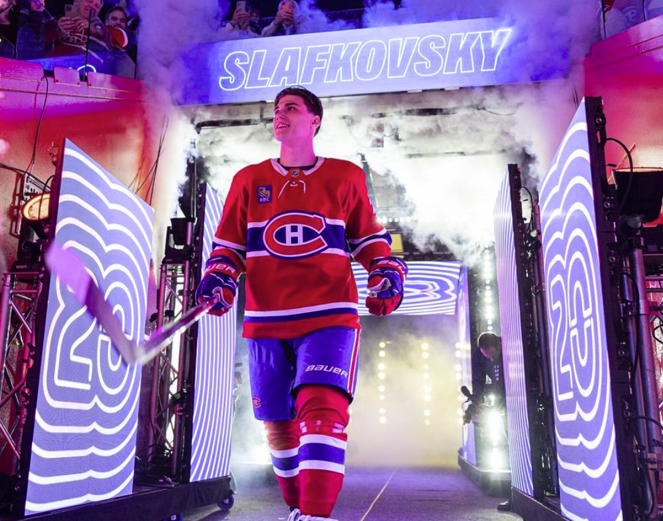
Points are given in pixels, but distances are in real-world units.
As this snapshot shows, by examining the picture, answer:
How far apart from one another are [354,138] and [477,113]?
1.24 meters

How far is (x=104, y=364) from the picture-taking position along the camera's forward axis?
2896 mm

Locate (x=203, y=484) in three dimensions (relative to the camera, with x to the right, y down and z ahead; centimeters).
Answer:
(-83, 145, 386)

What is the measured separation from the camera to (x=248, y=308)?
2121mm

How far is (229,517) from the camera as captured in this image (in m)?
3.68

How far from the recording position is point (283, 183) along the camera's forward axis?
2.20 metres

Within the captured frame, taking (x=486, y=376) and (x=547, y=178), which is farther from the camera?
(x=486, y=376)

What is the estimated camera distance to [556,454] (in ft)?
9.27

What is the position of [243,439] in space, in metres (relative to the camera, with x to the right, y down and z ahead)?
(-1.01, 2.05, 6.82)

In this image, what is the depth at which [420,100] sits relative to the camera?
18.3 feet

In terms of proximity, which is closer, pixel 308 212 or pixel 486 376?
pixel 308 212

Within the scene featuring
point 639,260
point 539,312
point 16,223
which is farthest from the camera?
point 16,223

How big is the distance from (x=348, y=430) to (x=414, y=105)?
7285mm

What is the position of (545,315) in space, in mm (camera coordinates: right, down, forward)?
(1182, 303, 3299)

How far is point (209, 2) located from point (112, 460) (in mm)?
4730

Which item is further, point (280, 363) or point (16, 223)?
point (16, 223)

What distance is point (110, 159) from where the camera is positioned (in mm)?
5246

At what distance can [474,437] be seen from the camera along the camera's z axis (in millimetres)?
6270

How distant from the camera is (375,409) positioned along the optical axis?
11492 mm

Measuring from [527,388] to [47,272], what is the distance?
8.05 ft

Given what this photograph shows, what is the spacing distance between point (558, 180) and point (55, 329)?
221cm

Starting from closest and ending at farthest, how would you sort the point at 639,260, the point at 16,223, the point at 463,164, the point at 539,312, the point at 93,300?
1. the point at 93,300
2. the point at 639,260
3. the point at 539,312
4. the point at 16,223
5. the point at 463,164

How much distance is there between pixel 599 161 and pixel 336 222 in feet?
2.99
